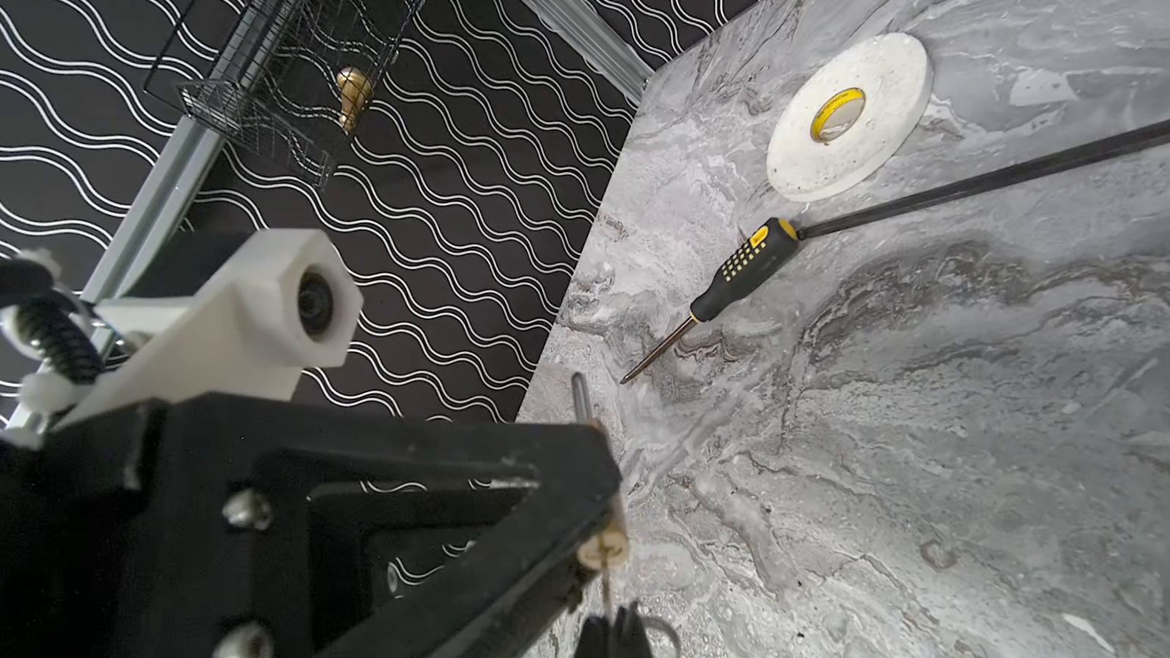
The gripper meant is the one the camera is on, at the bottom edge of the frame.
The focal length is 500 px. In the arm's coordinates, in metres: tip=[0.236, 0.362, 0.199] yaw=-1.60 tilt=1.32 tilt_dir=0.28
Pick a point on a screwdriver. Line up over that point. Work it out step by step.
Screwdriver: pixel (772, 246)
Where the gripper would land: (606, 643)
Gap right in the picture ~ -0.009 m, ignoring height (the point only appears right of the landing spot because of the viewpoint)
Gap up in the picture ~ 0.252 m
Picture right, in the arm's axes = (cos(yaw), sin(yaw)) = (cos(-1.60), sin(-1.60)) = (-0.029, -1.000)
Picture up, in the arm's axes = (-sin(yaw), cos(yaw)) = (1.000, -0.029)
Move = gap right * picture right + gap up * picture up = -0.009 * (-0.029, -1.000) + 0.252 * (1.000, -0.029) = (0.252, 0.002) m
Target = tip + move = (0.236, 0.362) + (0.252, 0.002) = (0.488, 0.364) m
Distance to move = sqrt(0.252**2 + 0.002**2) = 0.252 m
Already lined up (within 0.02 m)? 0.252 >= 0.02, so no
